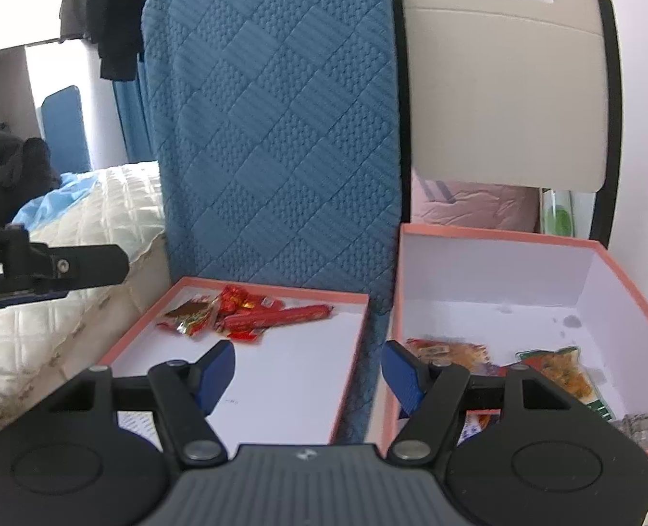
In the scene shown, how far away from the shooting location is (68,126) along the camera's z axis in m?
1.441

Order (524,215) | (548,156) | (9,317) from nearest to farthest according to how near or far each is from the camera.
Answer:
(9,317)
(548,156)
(524,215)

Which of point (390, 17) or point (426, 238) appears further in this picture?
point (426, 238)

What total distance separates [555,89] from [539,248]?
0.719 ft

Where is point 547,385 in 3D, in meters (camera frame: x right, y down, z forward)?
(0.056, 0.030, 0.073)

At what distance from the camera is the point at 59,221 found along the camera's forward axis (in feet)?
1.803

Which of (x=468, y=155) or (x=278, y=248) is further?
(x=278, y=248)

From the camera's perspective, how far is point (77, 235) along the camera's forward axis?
1.567 feet

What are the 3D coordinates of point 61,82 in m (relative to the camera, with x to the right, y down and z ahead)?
(-1.580, -1.108, 1.531)

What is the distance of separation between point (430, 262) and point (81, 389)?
1.458 feet

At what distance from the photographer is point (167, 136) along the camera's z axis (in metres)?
0.469

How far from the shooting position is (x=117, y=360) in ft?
1.370

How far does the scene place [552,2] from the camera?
0.310 metres

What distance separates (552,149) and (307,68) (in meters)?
0.338

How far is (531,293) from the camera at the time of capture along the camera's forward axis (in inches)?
17.94

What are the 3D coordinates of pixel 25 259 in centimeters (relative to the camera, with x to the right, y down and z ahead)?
(-9.9, -0.1, 8.8)

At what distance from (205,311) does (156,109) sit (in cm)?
31.1

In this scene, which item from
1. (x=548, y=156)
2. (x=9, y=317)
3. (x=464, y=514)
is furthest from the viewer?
(x=548, y=156)

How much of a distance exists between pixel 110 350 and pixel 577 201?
109.1 centimetres

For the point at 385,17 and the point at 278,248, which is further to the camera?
the point at 278,248

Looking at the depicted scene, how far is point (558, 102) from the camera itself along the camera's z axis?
36.5 centimetres

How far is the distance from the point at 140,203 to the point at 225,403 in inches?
15.06

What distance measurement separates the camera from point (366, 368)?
0.406 meters
